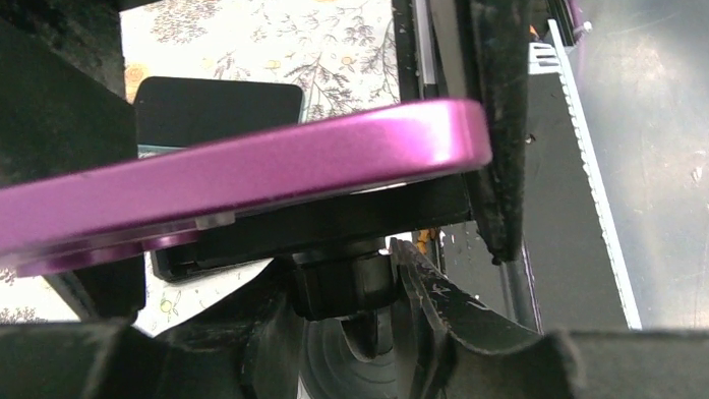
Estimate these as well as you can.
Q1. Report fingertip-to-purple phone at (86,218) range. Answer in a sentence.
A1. It's 10.7 cm.

